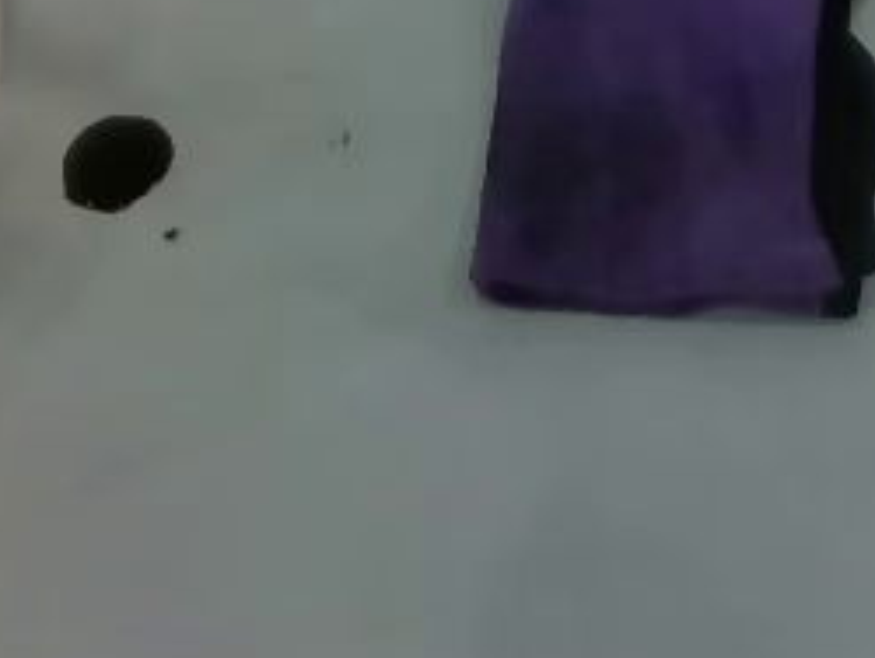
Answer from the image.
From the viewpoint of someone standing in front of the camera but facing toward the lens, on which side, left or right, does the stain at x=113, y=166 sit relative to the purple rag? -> right
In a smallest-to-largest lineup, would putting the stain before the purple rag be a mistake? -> no
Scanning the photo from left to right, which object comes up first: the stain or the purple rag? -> the stain
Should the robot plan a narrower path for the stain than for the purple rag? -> yes
